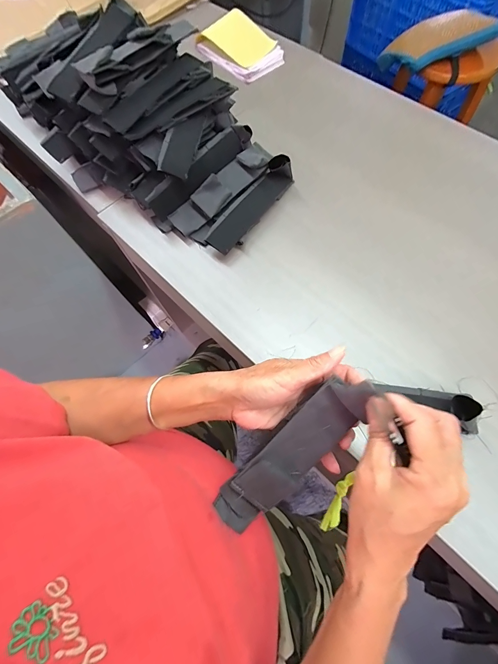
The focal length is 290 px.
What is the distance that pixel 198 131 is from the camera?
1.543ft

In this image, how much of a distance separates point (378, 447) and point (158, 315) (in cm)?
93.9

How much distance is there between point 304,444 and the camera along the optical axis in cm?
27.0

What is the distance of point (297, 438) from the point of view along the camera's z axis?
0.882 feet

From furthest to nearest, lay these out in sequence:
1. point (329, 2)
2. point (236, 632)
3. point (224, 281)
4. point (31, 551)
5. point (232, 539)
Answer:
point (329, 2), point (224, 281), point (232, 539), point (236, 632), point (31, 551)

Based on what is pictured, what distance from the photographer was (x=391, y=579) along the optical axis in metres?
0.200

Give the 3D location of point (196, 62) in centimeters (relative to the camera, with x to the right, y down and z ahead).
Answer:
(-8.2, -41.9, 45.9)

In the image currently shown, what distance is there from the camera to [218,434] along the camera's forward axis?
0.474 m

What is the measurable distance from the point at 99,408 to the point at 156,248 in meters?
0.290

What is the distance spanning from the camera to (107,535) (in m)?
0.190

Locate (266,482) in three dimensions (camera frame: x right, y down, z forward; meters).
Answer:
(0.016, 0.140, 0.273)

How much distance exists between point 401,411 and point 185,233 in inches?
15.61

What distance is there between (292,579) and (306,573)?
0.027m

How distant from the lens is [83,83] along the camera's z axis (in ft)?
1.379

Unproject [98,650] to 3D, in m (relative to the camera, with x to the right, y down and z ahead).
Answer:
(-0.079, 0.168, 0.156)

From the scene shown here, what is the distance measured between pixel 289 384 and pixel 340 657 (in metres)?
0.187

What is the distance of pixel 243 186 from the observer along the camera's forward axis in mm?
478

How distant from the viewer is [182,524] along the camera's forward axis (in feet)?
0.785

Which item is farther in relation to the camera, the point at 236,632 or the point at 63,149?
the point at 63,149

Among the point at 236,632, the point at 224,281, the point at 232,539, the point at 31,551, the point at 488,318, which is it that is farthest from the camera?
the point at 488,318

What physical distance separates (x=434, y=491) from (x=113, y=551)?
20.6 cm

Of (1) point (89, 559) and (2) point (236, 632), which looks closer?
(1) point (89, 559)

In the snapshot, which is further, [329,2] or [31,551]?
[329,2]
